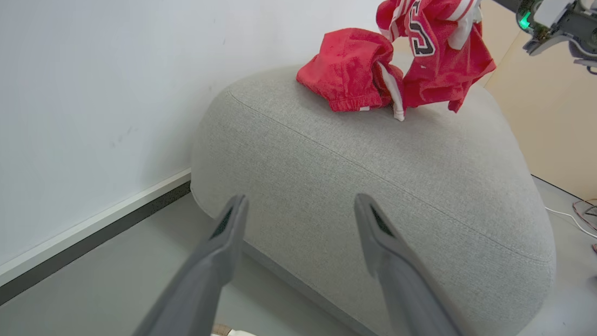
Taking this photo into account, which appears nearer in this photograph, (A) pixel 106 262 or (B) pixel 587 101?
(A) pixel 106 262

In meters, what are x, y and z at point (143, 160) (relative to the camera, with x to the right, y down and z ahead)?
(-0.292, -0.014, 0.489)

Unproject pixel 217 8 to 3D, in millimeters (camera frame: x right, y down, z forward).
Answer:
(-143, -282, 471)

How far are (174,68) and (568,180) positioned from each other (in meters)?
1.703

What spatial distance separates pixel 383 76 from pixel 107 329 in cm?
55.2

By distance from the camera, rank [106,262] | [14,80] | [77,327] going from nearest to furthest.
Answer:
[14,80] → [77,327] → [106,262]

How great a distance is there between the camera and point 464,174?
345mm

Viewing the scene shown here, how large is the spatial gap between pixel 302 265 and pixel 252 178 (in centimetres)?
15.4

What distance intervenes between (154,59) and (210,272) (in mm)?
442

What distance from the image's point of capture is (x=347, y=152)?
347mm

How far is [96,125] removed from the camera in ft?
1.245

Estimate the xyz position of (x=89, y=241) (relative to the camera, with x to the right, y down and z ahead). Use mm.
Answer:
(-373, 130, 447)

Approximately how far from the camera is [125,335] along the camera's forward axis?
0.372 metres

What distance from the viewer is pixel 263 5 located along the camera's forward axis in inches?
22.39

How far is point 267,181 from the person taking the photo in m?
0.375

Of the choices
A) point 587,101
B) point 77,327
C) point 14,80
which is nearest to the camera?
point 14,80

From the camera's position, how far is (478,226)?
302 mm

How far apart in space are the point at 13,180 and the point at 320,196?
395mm

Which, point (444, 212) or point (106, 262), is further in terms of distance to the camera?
point (106, 262)

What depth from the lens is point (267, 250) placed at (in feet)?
1.411

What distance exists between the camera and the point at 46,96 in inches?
12.14

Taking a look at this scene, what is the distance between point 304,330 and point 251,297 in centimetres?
11.2

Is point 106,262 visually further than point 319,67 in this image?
Yes
